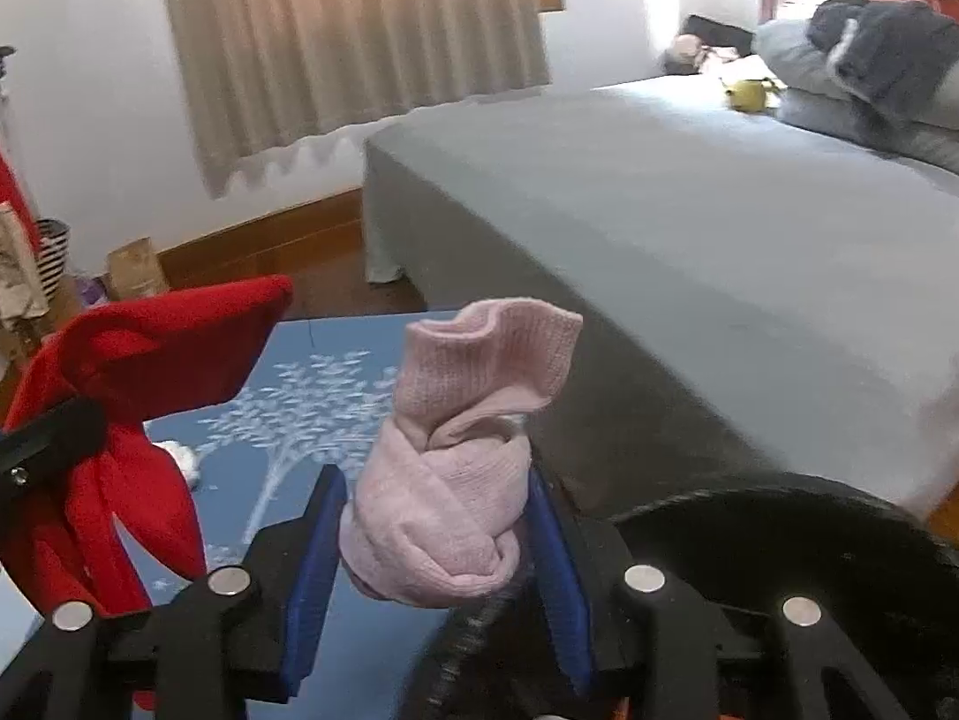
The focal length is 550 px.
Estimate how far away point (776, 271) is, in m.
0.576
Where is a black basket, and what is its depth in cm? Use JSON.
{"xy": [831, 530], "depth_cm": 24.9}
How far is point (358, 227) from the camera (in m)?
2.368
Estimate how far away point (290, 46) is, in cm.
187.7
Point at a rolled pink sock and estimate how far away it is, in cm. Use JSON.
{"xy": [453, 494], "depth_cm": 10.7}
